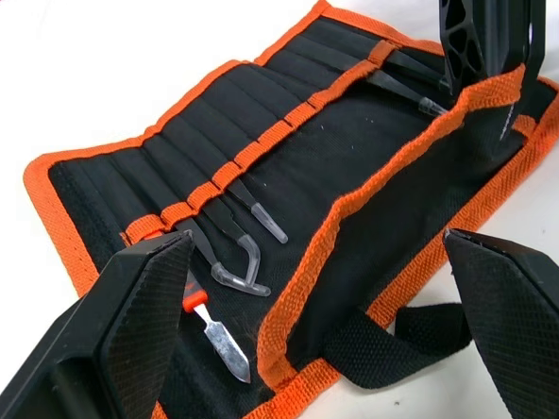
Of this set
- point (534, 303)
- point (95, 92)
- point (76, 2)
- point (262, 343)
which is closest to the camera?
point (534, 303)

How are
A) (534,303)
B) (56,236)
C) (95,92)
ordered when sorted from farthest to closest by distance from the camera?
(95,92)
(56,236)
(534,303)

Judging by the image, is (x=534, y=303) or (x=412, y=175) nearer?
(x=534, y=303)

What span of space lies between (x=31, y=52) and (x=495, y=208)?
0.361m

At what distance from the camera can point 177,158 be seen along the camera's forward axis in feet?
0.598

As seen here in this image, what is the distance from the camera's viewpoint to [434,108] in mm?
159

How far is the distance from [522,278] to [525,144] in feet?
0.343

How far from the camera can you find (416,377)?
0.338 feet

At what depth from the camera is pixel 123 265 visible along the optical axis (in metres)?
0.068

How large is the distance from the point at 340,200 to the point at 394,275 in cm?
2.8

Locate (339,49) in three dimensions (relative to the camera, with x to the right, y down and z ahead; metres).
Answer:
(0.033, -0.088, 0.201)

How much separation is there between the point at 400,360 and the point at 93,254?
0.121 meters

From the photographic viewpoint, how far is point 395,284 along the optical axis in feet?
0.355

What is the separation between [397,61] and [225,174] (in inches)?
3.98

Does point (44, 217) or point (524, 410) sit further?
point (44, 217)

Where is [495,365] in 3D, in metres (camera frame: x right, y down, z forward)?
(0.043, 0.031, 0.072)

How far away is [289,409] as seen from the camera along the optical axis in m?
0.111

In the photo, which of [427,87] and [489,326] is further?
[427,87]

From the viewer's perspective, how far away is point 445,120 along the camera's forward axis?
0.380ft

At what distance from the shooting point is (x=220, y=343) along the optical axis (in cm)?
12.3

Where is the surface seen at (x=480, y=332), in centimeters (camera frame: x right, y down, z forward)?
(4.3, 2.6, 7.8)

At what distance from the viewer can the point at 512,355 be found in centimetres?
6.6

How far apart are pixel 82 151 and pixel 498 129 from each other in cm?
19.2
